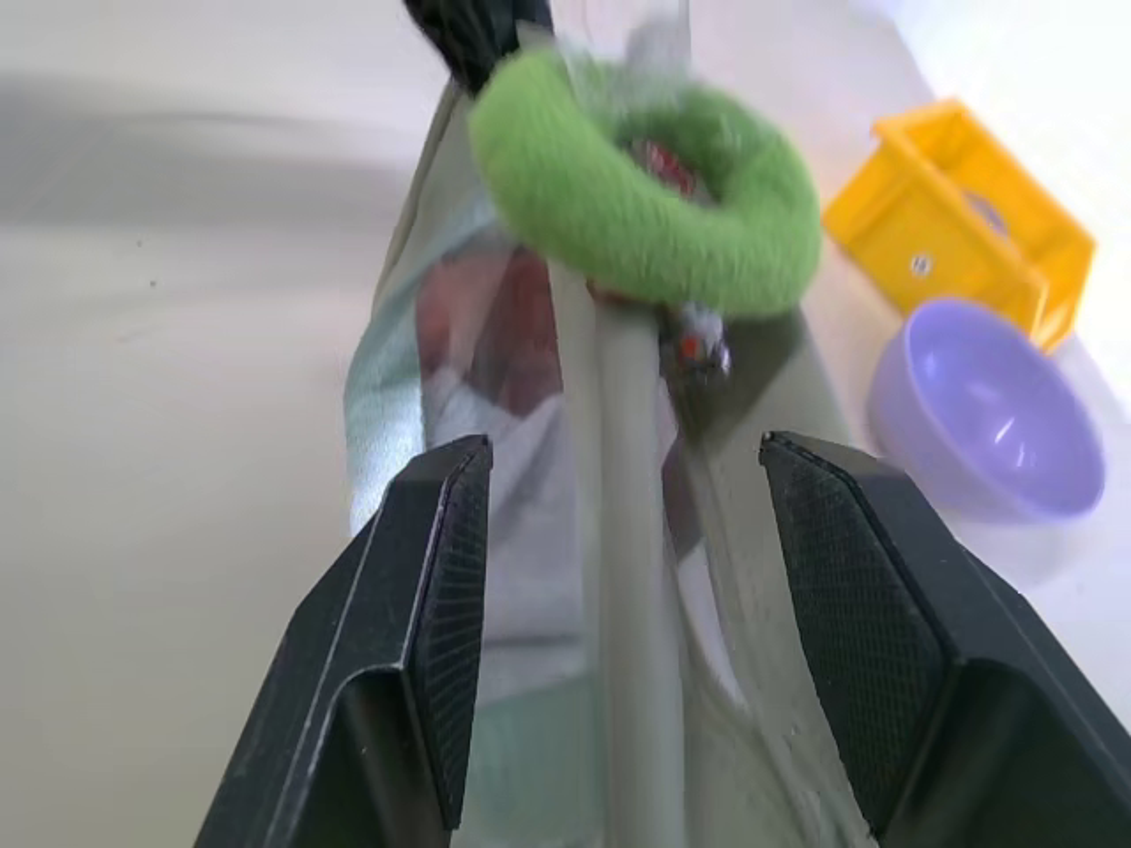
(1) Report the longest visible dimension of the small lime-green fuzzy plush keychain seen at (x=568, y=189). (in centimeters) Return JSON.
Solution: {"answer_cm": 6.2}
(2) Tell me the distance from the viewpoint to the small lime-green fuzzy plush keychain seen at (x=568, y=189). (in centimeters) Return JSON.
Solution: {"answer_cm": 10.4}
